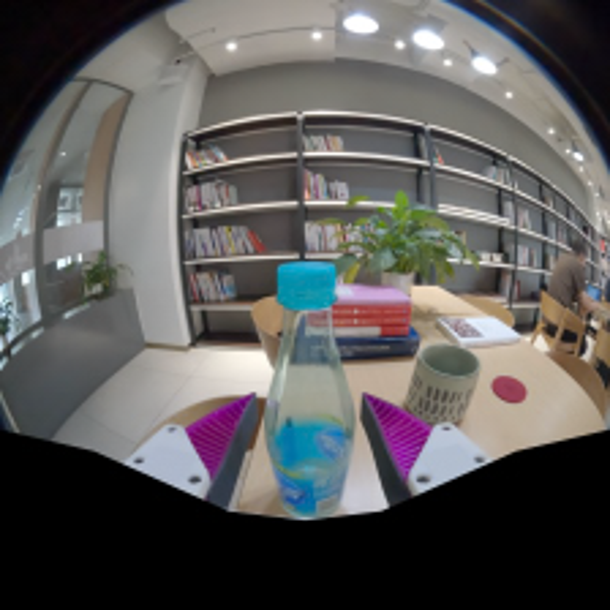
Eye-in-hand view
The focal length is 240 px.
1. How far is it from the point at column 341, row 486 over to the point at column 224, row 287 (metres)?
Estimated: 2.11 metres.
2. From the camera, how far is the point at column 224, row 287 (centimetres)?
That's 209 centimetres.
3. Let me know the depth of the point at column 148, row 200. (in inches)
About 64 inches.
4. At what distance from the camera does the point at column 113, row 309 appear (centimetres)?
159 centimetres.
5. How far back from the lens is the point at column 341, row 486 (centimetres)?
About 15 centimetres from the camera.
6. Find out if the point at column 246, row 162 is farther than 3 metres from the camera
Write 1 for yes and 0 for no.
0
